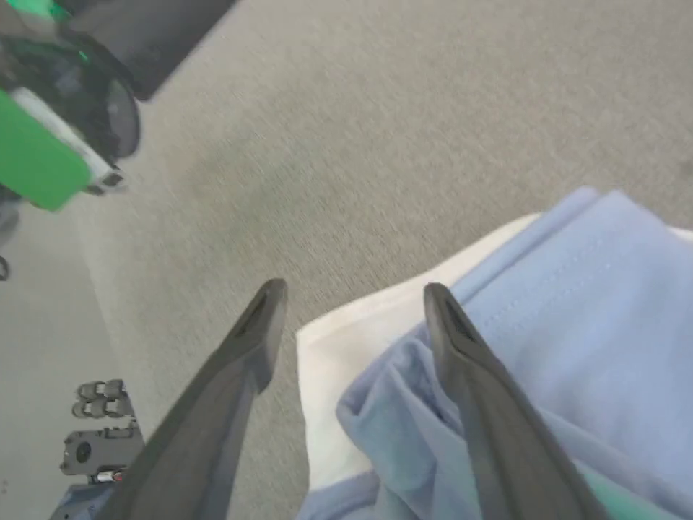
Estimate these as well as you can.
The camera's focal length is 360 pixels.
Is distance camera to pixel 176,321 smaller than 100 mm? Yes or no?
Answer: no
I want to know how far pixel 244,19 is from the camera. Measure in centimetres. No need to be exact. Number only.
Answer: 29
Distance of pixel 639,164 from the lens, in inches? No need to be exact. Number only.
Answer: 6
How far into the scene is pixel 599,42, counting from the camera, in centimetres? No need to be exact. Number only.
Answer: 20
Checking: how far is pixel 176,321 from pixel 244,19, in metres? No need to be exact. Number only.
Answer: 0.25
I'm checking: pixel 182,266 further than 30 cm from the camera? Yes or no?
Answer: no
